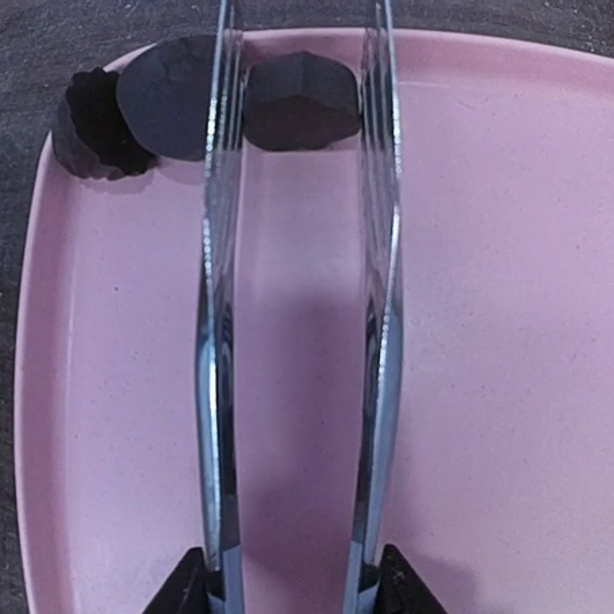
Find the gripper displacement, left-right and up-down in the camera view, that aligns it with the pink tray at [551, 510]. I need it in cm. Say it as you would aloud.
Right by six centimetres, up by one centimetre
